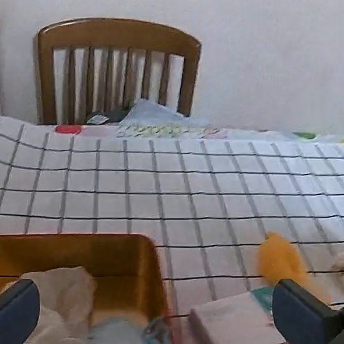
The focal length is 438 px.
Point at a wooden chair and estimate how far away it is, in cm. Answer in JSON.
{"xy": [116, 66], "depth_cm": 123.6}
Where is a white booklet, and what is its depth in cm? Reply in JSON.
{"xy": [242, 342], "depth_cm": 34.0}
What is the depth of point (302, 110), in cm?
147.4
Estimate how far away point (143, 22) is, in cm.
112.9
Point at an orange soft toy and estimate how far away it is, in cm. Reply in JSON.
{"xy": [280, 259], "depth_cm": 41.5}
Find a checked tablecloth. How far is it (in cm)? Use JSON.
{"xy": [219, 190], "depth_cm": 55.9}
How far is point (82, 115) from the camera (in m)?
1.29
